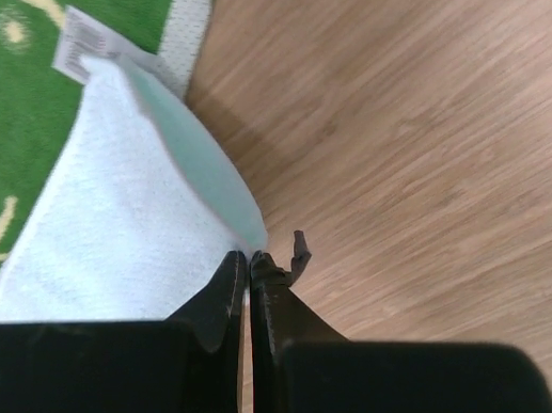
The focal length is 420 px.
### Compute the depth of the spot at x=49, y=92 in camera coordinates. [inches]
Its depth is about 8.2 inches.

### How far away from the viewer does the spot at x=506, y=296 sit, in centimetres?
It's 18.5 centimetres away.

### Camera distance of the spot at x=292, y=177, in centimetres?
It's about 19.2 centimetres away.

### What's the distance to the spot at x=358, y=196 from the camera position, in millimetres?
Maybe 186 millimetres.

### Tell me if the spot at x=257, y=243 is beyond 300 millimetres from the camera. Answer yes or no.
No.

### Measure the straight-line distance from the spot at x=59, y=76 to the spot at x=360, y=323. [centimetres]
19.4 centimetres

